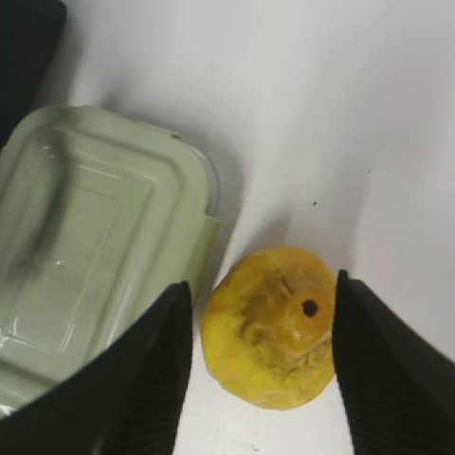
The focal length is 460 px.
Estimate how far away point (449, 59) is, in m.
0.266
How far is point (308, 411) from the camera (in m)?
0.245
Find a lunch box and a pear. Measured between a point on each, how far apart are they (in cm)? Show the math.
Lunch box: pixel (85, 257), depth ≈ 20.7 cm
Pear: pixel (269, 327), depth ≈ 17.8 cm
Difference across the image ≈ 8.5 cm
Depth difference = 20.7 - 17.8 = 2.9 cm
Straight-line distance = sqrt(difference across the image^2 + depth difference^2) = sqrt(8.5^2 + 2.9^2) = 9.0 cm
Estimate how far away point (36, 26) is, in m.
0.268
